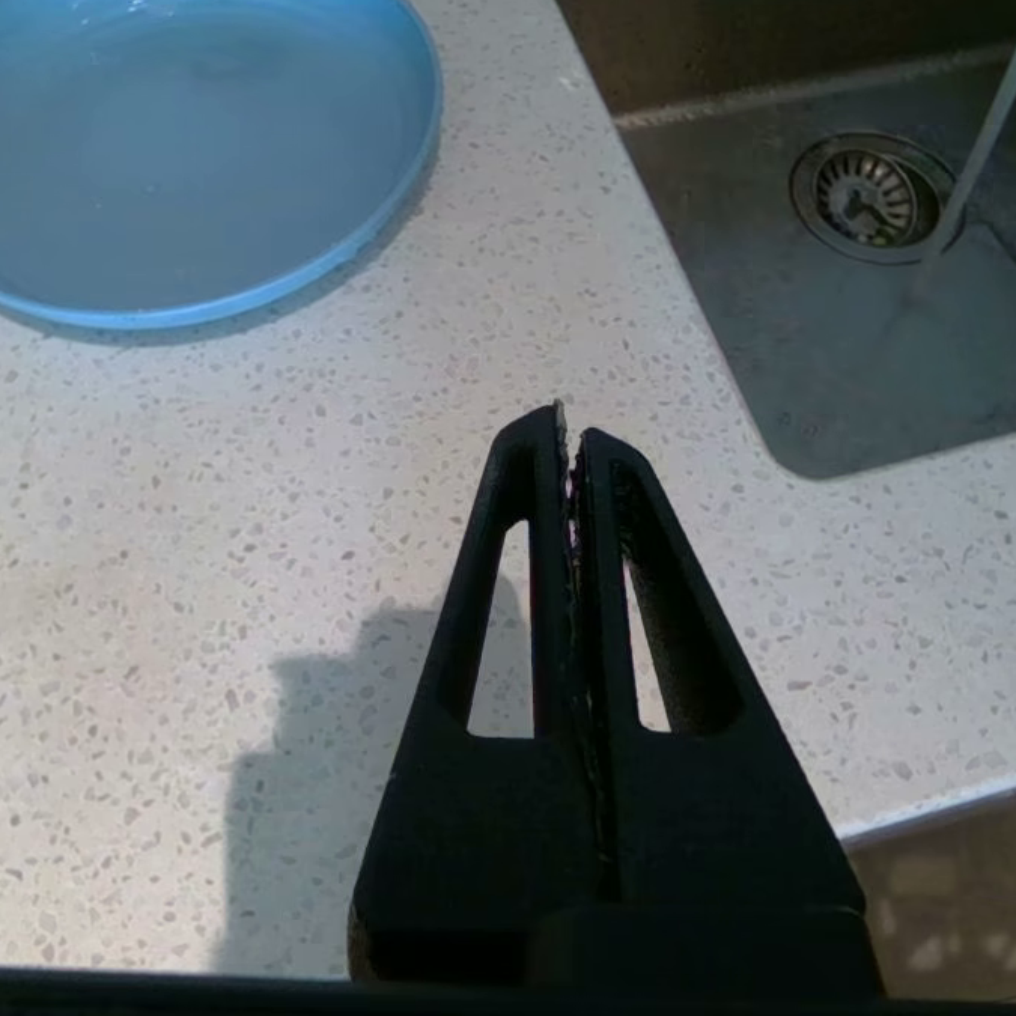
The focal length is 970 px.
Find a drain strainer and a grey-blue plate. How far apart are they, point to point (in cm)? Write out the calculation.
Drain strainer: pixel (867, 182), depth ≈ 65.2 cm
Grey-blue plate: pixel (166, 115), depth ≈ 37.9 cm
Offset across the image ≈ 39.5 cm
Depth offset = 65.2 - 37.9 = 27.3 cm
Distance = √(offset across the image² + depth offset²) = √(39.5² + 27.3²) = 48.0 cm
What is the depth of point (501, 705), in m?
0.273
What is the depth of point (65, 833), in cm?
26.9
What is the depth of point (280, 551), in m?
0.306
